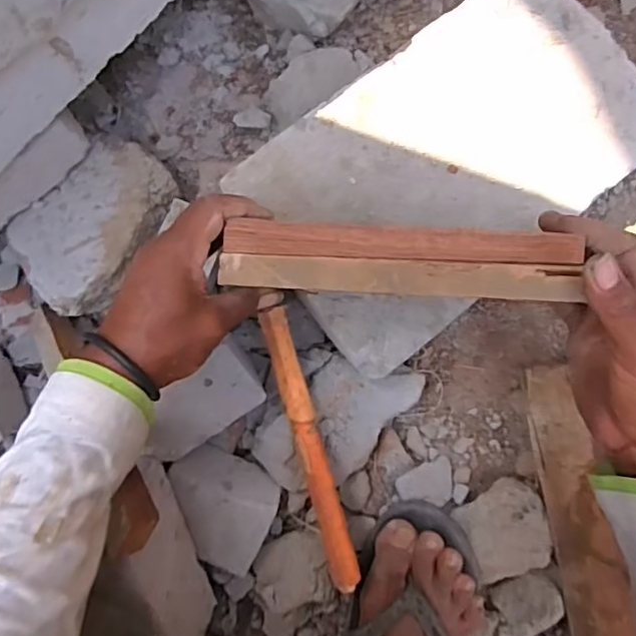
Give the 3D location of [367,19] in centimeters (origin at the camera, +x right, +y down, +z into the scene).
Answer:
(4.8, -29.9, 54.2)

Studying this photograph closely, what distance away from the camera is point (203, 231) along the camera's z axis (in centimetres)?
34.4

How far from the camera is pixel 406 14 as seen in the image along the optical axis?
0.550m

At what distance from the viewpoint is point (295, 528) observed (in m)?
0.562

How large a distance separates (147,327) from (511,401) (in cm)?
37.5

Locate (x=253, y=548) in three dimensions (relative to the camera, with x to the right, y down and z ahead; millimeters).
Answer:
(-55, 189, 513)

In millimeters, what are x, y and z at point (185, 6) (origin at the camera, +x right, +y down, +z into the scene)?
(-129, -304, 524)

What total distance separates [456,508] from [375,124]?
0.360 meters

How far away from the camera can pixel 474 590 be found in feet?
1.725

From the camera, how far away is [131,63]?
0.528m

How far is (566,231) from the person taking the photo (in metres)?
0.374

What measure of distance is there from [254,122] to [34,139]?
19.5 centimetres

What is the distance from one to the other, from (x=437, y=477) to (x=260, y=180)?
1.065 feet

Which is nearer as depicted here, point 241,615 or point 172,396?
point 172,396

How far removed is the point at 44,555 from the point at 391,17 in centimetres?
52.9

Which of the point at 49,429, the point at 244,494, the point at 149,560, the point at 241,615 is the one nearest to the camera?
the point at 49,429

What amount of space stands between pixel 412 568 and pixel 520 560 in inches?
4.16

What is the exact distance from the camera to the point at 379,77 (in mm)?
459

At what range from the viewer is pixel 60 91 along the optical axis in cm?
38.7

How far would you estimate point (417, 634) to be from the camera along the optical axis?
1.737ft

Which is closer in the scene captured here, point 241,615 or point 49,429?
point 49,429

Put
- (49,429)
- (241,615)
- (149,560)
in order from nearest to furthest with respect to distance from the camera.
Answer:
1. (49,429)
2. (149,560)
3. (241,615)
